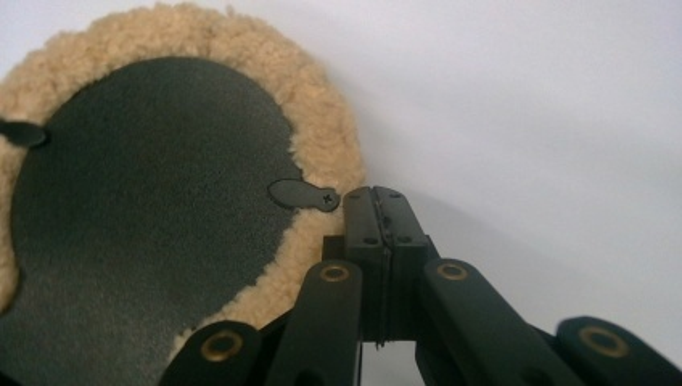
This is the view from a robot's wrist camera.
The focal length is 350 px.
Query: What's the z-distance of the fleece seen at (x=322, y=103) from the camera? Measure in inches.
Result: 4.7in.
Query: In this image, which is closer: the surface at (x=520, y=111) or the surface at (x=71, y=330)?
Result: The surface at (x=71, y=330).
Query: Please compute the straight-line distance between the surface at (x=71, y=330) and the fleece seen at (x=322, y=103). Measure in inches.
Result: 4.2in.
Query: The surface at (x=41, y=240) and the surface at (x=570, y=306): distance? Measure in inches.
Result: 7.2in.
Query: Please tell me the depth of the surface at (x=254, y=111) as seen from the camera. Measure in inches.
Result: 4.8in.
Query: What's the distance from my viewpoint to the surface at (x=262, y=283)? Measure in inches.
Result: 4.4in.
